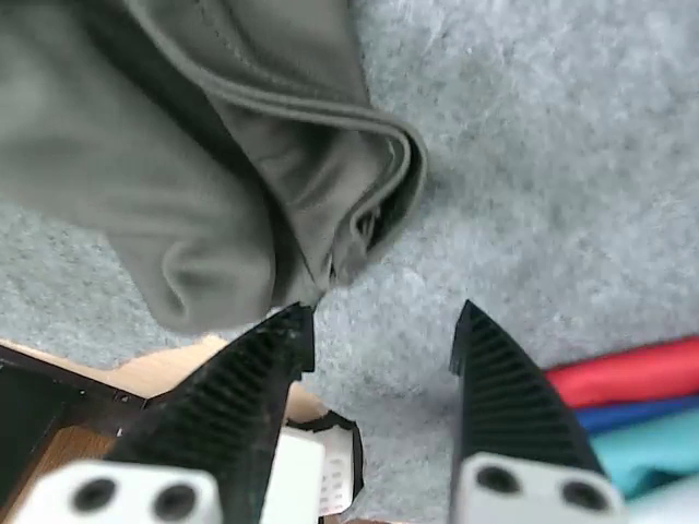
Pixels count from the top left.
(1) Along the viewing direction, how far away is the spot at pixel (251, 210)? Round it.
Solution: 5 inches
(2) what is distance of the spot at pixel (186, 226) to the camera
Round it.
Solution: 5 inches
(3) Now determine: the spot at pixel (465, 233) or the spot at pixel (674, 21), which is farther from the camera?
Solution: The spot at pixel (465, 233)
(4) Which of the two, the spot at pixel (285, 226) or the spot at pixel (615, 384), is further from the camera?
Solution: The spot at pixel (615, 384)
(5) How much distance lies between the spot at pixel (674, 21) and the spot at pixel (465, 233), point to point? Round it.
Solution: 3 inches
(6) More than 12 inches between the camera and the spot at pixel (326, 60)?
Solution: Nope
